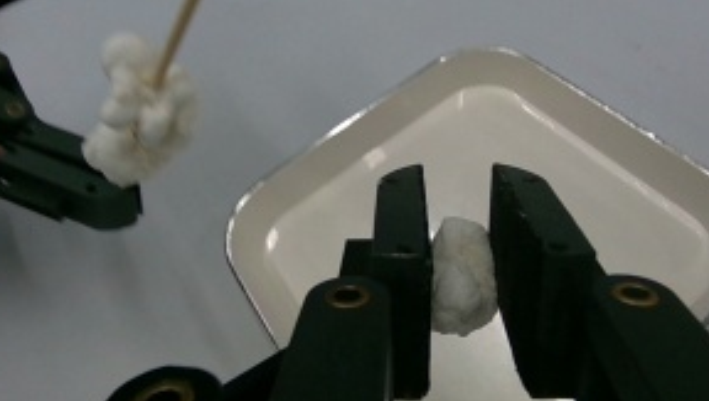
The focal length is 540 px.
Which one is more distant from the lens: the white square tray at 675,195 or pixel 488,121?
Pixel 488,121
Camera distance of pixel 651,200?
Approx. 186 mm
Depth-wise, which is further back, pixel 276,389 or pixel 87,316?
Pixel 87,316
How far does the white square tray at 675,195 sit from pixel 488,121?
Approx. 82 mm
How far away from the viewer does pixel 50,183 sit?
Approx. 183 mm
